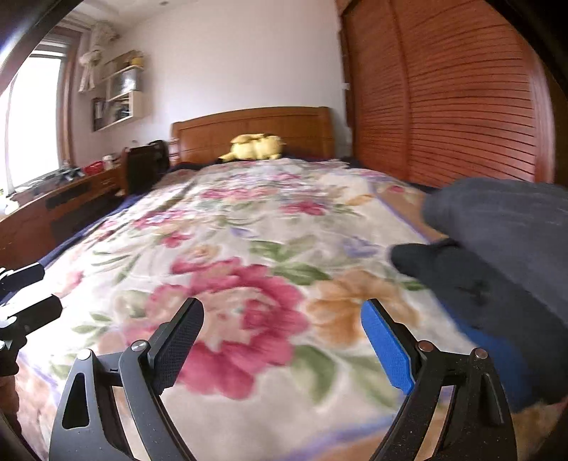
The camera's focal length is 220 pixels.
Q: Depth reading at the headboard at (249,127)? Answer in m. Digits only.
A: 1.63
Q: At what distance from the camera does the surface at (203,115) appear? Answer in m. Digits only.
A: 1.61
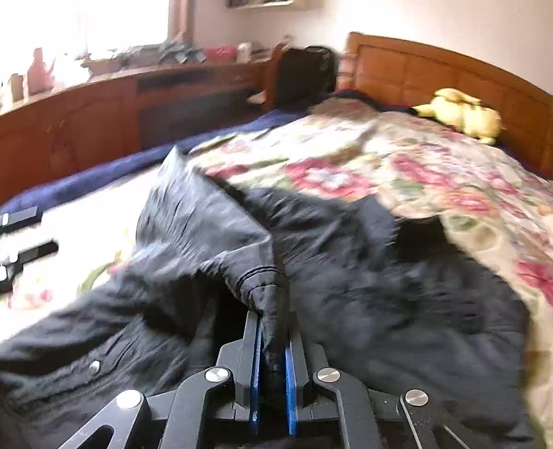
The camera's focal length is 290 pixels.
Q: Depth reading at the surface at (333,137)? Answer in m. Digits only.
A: 0.92
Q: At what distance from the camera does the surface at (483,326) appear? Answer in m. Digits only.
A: 0.24
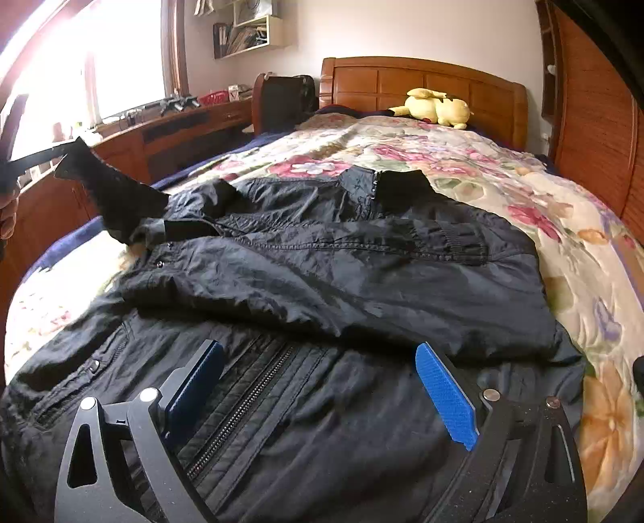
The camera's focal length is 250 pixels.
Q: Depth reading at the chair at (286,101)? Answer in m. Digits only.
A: 1.09
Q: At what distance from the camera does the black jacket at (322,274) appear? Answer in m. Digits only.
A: 0.22
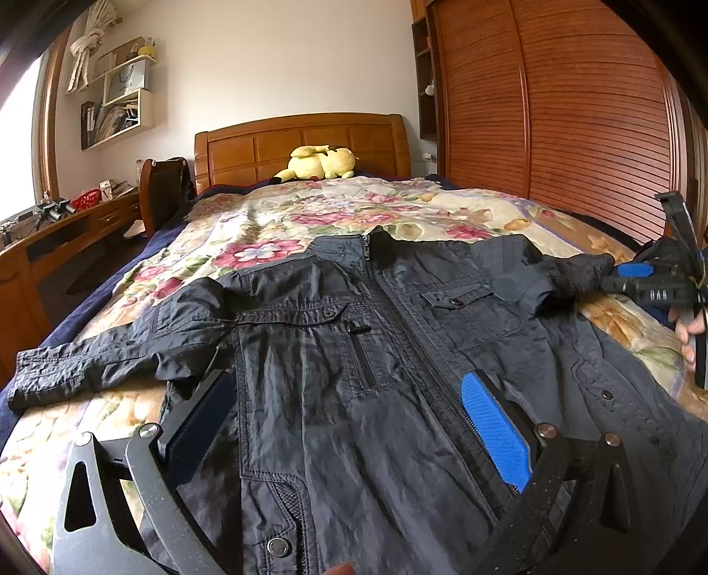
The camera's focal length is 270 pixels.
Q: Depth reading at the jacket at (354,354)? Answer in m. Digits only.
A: 0.27
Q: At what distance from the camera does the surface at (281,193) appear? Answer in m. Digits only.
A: 1.25
